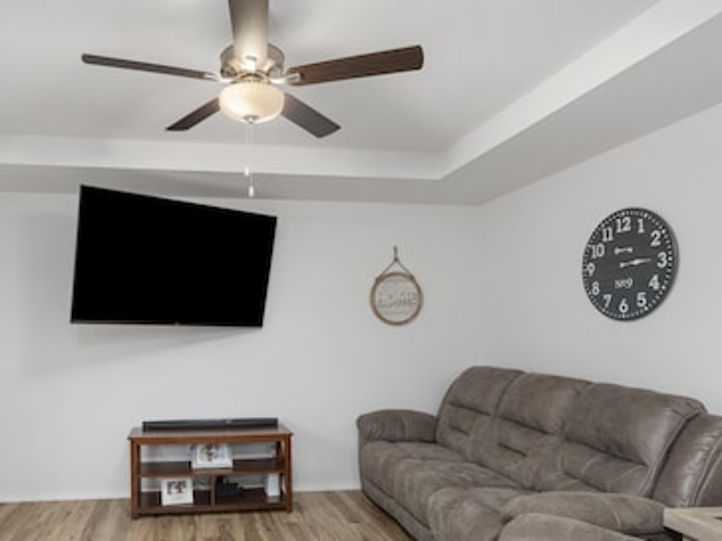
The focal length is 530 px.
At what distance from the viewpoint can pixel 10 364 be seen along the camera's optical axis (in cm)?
347

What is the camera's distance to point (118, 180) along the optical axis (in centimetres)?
349

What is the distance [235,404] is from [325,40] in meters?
2.68

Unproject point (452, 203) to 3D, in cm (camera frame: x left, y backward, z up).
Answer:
(-69, -469, 52)

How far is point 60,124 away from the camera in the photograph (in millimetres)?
2972

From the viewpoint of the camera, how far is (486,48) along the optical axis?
8.65ft

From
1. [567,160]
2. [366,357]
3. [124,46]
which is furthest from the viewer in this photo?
[366,357]

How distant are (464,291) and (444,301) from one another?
0.19m

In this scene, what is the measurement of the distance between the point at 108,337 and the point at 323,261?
1.78 meters

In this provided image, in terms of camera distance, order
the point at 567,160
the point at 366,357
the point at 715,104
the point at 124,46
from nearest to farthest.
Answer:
the point at 124,46 → the point at 715,104 → the point at 567,160 → the point at 366,357

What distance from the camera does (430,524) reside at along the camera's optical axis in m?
2.73

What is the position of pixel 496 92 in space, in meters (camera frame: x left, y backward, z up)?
(-0.66, -3.09, 0.90)

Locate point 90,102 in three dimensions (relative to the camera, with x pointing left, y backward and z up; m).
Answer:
(1.45, -2.73, 0.90)

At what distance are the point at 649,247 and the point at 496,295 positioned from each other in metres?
1.45

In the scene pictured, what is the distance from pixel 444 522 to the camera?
259 centimetres

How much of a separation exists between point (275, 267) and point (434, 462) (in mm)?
1862

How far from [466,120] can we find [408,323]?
1.69m

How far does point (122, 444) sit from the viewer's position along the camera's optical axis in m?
3.66

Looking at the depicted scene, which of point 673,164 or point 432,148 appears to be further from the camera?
point 432,148

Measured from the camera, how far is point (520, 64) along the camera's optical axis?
2.80 meters

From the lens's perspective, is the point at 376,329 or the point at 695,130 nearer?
the point at 695,130

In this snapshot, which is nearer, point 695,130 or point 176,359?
point 695,130

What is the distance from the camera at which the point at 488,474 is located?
10.5 ft
